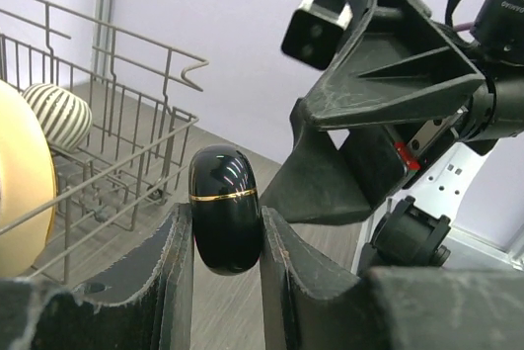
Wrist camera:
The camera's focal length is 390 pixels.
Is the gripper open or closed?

The gripper is closed on a shiny black object with a gold band.

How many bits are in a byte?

Eight bits

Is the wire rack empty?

No, the wire rack has a striped item and a yellowish rounded item in or beside it.

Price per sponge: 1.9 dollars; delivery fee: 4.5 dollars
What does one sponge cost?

One sponge costs 1.9 dollars.

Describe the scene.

A gripper holds a glossy black object with a thin gold band above a grey surface. On the left are a wire rack, a striped round item and a large yellowish item. On the right is another dark robotic arm or gripper, with a pale wall behind.

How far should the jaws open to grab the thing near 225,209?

22 millimetres

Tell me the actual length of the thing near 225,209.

43 millimetres

